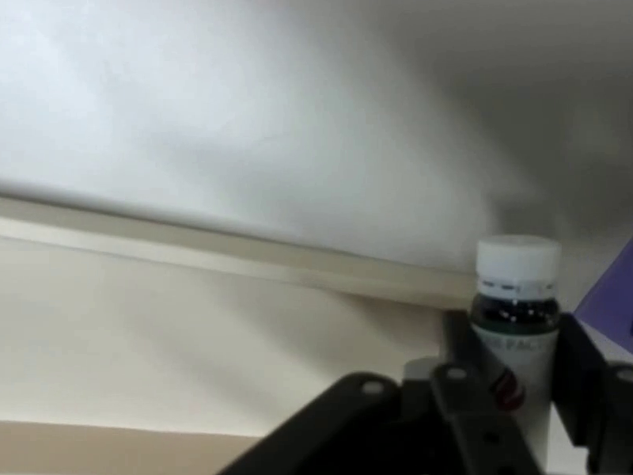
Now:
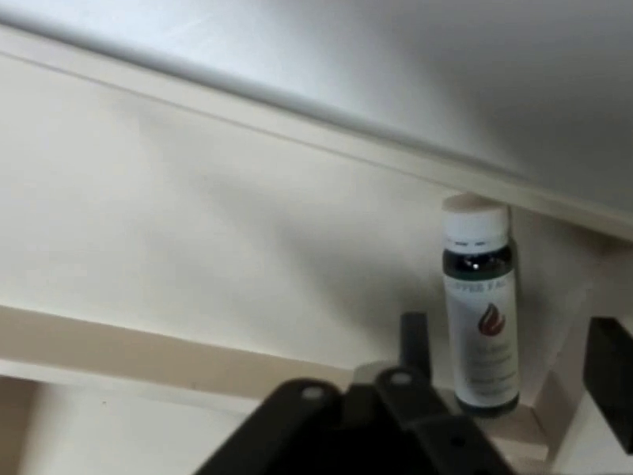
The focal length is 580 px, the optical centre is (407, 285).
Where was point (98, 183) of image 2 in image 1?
[62, 312]
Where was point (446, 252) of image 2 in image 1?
moved
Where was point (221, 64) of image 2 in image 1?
[165, 206]
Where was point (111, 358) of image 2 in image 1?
[84, 459]
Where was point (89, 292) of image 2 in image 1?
[61, 402]
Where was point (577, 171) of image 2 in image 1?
hidden
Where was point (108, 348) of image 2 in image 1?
[81, 450]
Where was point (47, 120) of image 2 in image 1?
[13, 265]
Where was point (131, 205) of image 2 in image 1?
[93, 327]
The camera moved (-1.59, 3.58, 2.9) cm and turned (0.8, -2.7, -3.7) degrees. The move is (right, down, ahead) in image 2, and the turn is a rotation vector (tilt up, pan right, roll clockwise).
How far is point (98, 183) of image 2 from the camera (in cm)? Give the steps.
Match in image 1: (62, 312)
Lens distortion: small
With the camera's turn undone = (62, 312) rotated by (-0.8, 2.7, 3.7) degrees = (97, 298)
Shift in y = 298 - 183 = 115 px
Pixels from centre = 298 - 285 = 13 px
Depth = (focal length × move down - pixels from centre × move ahead) / shift = (580 × 3.58 - 13 × 2.9) / 115 = (2076.4 - 37.7) / 115 = 2038.7 / 115 = 17.7 cm
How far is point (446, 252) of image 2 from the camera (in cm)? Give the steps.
Match in image 1: it moved, so can't triangulate
Estimated depth ≈ 19.6 cm
